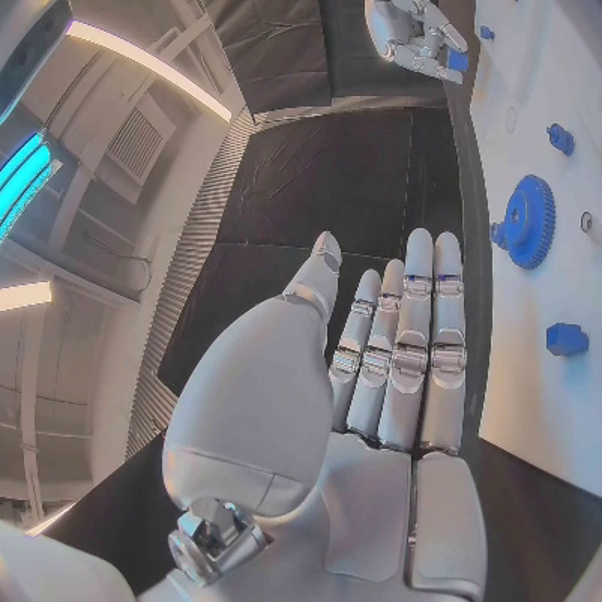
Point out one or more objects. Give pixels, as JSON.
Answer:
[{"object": "board", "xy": [569, 416]}, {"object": "gear", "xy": [526, 222]}]

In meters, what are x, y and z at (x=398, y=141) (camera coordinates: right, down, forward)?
(0.455, -0.607, 0.799)

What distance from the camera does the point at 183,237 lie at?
148.0cm

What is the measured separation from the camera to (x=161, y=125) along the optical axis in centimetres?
144.7

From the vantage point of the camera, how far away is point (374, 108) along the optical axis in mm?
922

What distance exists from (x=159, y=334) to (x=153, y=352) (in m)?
0.127

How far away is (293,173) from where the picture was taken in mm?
1040

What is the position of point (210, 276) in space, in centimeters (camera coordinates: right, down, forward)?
(-53.2, -11.8, 114.2)

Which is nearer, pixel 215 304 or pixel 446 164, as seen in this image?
pixel 446 164

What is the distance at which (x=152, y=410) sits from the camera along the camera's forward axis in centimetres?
114.9

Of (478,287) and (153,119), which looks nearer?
(478,287)

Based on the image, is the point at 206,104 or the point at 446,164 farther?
the point at 206,104

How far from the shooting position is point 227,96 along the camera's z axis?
1.792 m

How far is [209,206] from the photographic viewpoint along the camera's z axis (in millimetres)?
1395

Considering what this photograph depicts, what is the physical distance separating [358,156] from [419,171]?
0.300 m

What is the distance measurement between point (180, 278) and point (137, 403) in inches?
36.38

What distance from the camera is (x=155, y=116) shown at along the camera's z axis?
137.0cm

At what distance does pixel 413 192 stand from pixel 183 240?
1577mm
